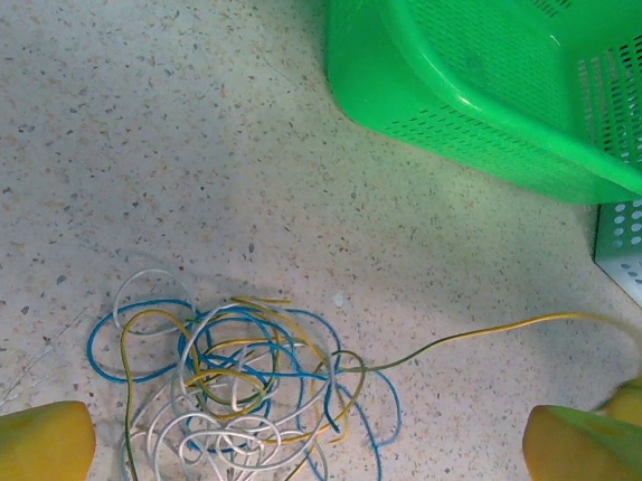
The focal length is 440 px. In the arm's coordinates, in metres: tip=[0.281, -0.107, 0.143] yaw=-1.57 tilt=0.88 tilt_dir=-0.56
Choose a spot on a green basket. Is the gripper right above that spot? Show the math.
Green basket: at (532, 92)
Spot straight below the gripper: (154, 397)
Gap right in the picture ≈ 0.330 m
Gap up in the picture ≈ 0.280 m
Picture right, in the arm's axes = (cos(yaw), sin(yaw)) = (cos(-1.57), sin(-1.57)) = (0.001, -1.000)
Picture up, in the arm's axes = (-sin(yaw), cos(yaw)) = (1.000, 0.001)
Move = gap right × picture right + gap up × picture up = 0.330 × (0.001, -1.000) + 0.280 × (1.000, 0.001) = (0.280, -0.330) m
New position = tip + move = (0.281, -0.107) + (0.280, -0.330) = (0.561, -0.437) m
Distance to move = √(0.280² + (-0.330)²) = 0.433 m
Lined up (within 0.02 m)? 0.433 ≥ 0.02, so no
